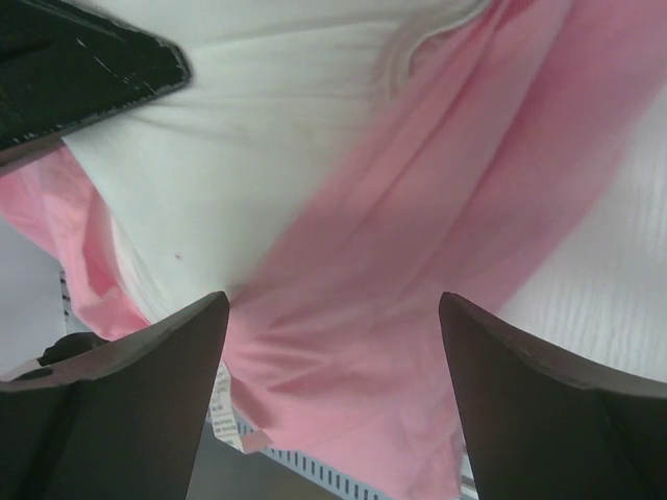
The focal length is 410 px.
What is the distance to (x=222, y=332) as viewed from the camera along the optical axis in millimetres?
143

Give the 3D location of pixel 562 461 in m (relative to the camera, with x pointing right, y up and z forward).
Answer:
(0.040, -0.035, 0.069)

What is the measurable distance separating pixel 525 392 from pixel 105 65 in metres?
0.15

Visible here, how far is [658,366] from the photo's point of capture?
0.25 meters

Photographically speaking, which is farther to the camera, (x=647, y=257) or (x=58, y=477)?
(x=647, y=257)

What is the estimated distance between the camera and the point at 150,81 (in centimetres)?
13.1

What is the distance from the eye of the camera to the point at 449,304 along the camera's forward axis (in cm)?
14.3

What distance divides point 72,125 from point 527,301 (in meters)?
0.28

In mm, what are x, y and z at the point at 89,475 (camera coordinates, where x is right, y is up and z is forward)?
(-43, -38, 70)

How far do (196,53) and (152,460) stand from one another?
12.2 centimetres

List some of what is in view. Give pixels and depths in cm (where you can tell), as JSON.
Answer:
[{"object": "bare pillow", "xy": [261, 135], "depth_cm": 14.3}, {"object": "pillowcase", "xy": [417, 271]}]

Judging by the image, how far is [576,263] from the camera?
263mm

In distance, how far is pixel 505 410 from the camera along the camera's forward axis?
0.09 m

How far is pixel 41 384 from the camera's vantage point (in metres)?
0.06

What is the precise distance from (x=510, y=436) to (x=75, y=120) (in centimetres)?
15.1

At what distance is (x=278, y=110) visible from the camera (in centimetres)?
14.0

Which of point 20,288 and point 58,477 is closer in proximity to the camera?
point 58,477

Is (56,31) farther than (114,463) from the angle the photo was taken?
Yes
